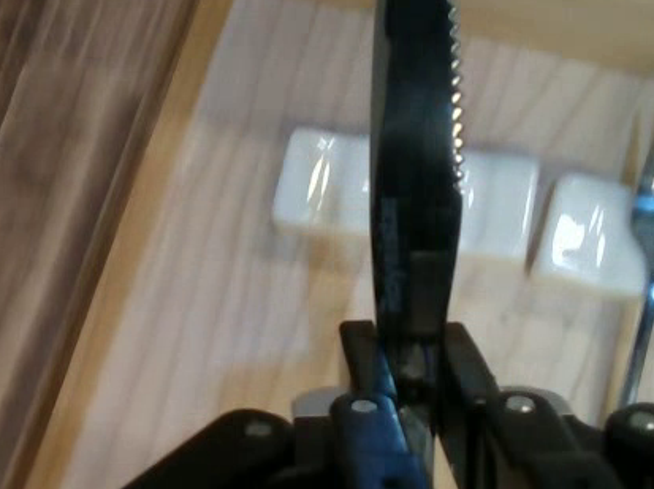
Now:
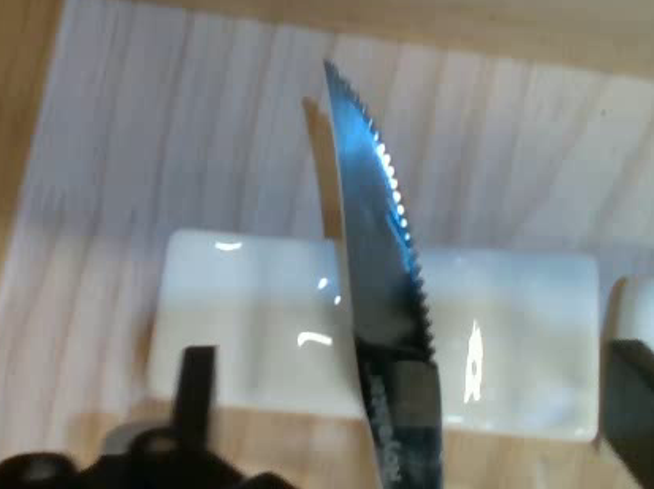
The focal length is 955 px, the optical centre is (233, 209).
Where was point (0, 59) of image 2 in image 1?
[198, 23]
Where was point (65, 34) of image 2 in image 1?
[239, 11]
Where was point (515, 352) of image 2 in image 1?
[484, 209]
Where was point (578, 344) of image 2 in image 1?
[521, 207]
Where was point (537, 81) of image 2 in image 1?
[523, 60]
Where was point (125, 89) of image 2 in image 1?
[272, 47]
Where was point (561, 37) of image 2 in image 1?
[533, 31]
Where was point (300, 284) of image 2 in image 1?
[364, 163]
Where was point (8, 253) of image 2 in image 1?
[191, 139]
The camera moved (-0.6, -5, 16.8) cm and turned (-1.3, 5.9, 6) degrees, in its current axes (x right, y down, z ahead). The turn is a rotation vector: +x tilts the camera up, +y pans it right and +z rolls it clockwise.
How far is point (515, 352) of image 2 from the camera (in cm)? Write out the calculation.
Same point in image 1: (484, 209)
Lens distortion: small
Corrected for the turn = (484, 209) rotated by (1.3, -5.9, -6) degrees = (379, 167)
Parallax in y = 167 - 352 = -185 px
Pixels from centre = 167 - 209 = -42 px
Depth = (focal length * move down - pixels from centre * move ahead) / parallax = (955 * (-5) - (-42) * 16.8) / (-185) = (-4775 - (-705.6)) / (-185) = -4069.4 / (-185) = 22.0 cm
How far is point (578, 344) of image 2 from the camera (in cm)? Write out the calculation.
Same point in image 1: (521, 207)
Lens distortion: small
Corrected for the turn = (521, 207) rotated by (1.3, -5.9, -6) degrees = (414, 161)
Parallax in y = 161 - 344 = -183 px
Pixels from centre = 161 - 209 = -48 px
Depth = (focal length * move down - pixels from centre * move ahead) / parallax = (955 * (-5) - (-48) * 16.8) / (-183) = (-4775 - (-806.4)) / (-183) = -3968.6 / (-183) = 21.7 cm
